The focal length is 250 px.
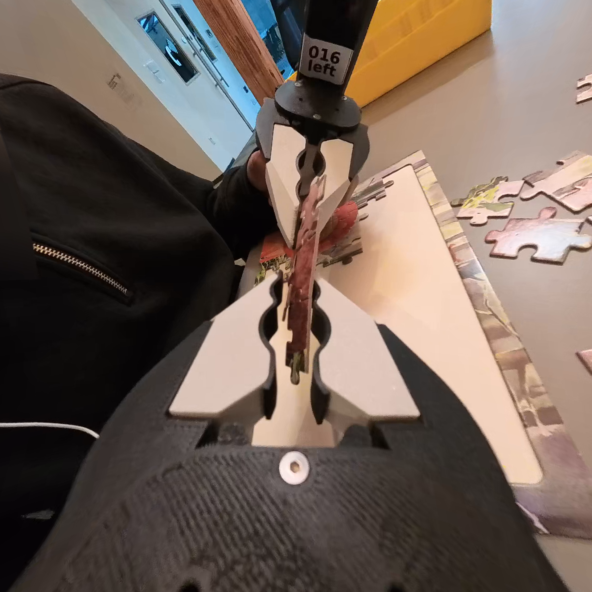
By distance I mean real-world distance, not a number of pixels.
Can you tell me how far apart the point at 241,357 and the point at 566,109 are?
29.6cm

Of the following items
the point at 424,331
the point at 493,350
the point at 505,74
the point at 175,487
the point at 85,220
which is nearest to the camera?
the point at 175,487

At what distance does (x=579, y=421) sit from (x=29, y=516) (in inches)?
11.89

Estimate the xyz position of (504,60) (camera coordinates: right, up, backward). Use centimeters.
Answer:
(22.4, 25.3, -26.7)

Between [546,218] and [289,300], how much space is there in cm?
16.7

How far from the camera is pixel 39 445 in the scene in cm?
16.5

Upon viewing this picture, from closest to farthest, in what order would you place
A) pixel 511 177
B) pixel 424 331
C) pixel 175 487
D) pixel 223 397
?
1. pixel 175 487
2. pixel 223 397
3. pixel 424 331
4. pixel 511 177

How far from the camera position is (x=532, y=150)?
0.611 ft

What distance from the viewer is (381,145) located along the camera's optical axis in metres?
0.32

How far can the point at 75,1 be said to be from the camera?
2378mm

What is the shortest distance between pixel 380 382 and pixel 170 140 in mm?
4129

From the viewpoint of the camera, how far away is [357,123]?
199 mm

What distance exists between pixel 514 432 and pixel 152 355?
272 mm

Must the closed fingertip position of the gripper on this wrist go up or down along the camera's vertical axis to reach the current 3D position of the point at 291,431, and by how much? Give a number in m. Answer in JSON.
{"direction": "down", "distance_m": 0.109}

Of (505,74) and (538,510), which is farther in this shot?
(505,74)

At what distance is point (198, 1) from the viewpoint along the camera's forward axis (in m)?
1.32

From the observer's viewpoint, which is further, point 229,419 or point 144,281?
point 144,281

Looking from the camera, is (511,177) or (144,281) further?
(144,281)

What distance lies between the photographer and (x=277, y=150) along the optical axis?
0.579ft

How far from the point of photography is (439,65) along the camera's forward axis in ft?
1.14

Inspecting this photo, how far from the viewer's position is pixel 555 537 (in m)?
0.09

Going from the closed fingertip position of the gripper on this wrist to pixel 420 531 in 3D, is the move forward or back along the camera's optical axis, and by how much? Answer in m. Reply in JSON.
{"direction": "back", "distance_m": 0.111}

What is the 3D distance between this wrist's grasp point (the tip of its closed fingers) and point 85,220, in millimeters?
214

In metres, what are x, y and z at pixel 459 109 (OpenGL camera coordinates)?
(0.175, 0.200, -0.266)

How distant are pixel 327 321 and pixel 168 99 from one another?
4.19 m

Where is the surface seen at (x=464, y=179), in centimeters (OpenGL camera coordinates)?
(14.2, 9.7, -20.8)

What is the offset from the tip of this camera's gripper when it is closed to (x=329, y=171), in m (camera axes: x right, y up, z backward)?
(0.024, 0.074, -0.024)
